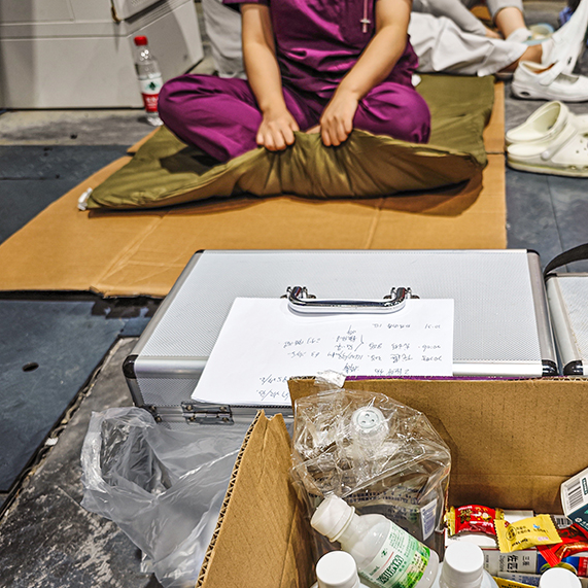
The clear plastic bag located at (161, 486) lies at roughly 35.7 inches from the camera.
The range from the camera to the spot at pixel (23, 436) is 43.8 inches.
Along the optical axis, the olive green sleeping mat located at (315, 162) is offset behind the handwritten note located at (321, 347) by 24.7 inches.
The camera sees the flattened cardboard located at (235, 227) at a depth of 59.0 inches.
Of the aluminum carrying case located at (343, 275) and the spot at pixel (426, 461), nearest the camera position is the spot at pixel (426, 461).
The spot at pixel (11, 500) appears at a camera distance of 40.2 inches.
